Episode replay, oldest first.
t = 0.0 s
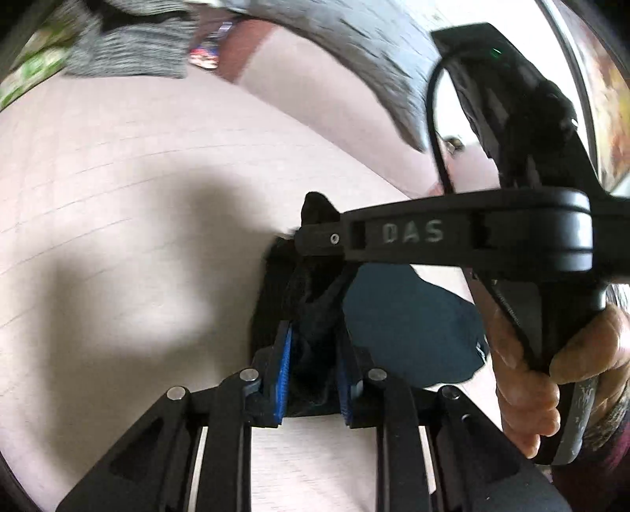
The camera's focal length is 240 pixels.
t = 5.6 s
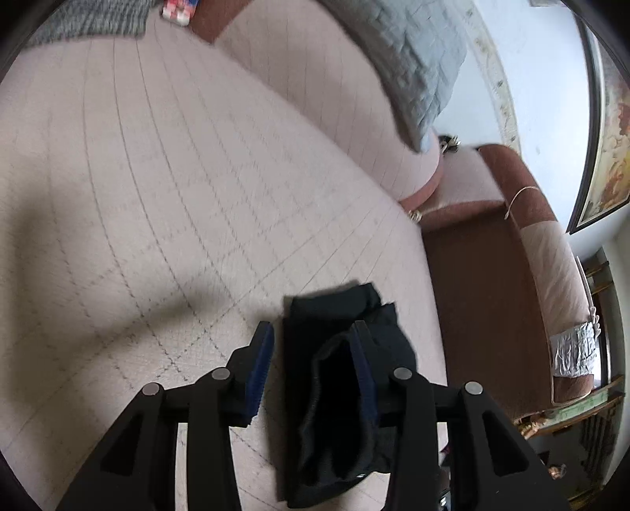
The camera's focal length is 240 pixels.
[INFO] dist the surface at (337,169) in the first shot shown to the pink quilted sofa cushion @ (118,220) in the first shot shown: 39.5 centimeters.
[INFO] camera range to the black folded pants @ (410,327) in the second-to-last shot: 29.5 centimeters.
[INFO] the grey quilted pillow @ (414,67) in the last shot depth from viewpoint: 33.8 centimeters.
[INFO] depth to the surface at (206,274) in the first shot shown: 18.3 centimeters.
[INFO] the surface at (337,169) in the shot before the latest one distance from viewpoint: 45.1 centimeters.
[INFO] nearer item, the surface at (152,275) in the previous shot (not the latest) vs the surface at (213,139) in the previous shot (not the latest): The surface at (152,275) in the previous shot (not the latest).
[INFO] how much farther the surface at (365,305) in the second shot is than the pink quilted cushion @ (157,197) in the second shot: 14.1 centimeters.
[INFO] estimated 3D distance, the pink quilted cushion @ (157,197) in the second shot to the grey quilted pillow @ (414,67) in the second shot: 50.6 centimeters.
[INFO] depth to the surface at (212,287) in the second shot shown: 16.7 centimeters.
